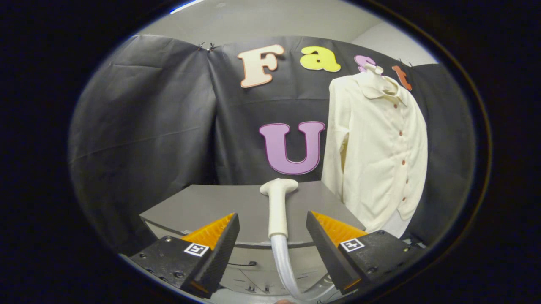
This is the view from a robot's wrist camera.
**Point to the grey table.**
x=203, y=207

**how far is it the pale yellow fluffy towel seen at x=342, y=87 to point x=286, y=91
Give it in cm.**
can't see any pale yellow fluffy towel

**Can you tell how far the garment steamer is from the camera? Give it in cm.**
approx. 25 cm

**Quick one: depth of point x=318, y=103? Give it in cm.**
approx. 61 cm

